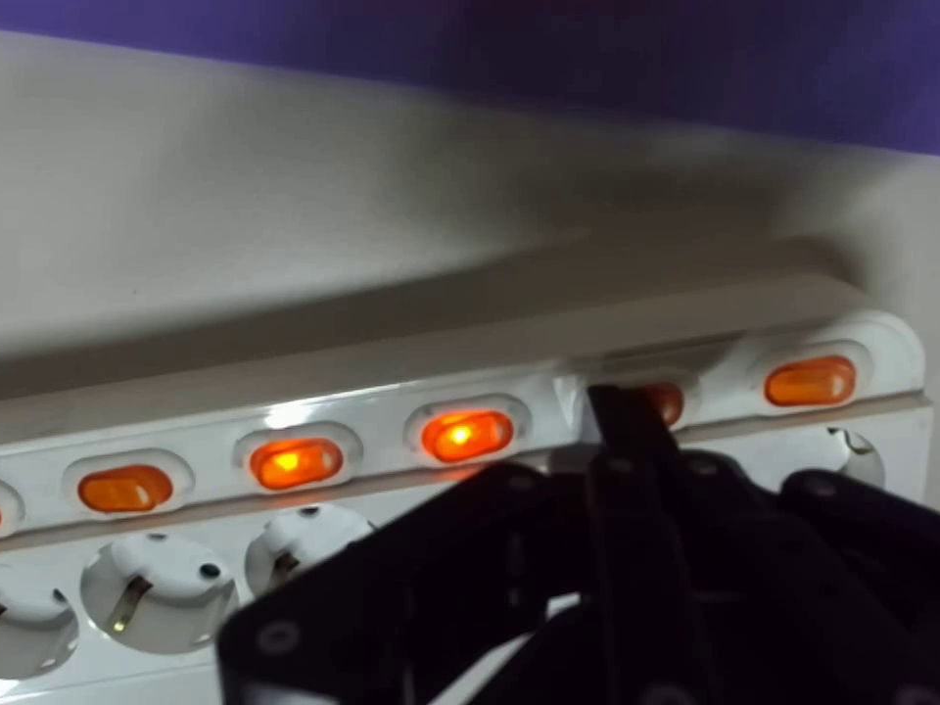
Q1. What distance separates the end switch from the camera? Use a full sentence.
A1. By my estimate, the end switch is 0.174 meters from the camera.

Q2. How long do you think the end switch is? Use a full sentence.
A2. The true length of the end switch, not its pixel size, is 0.023 meters.

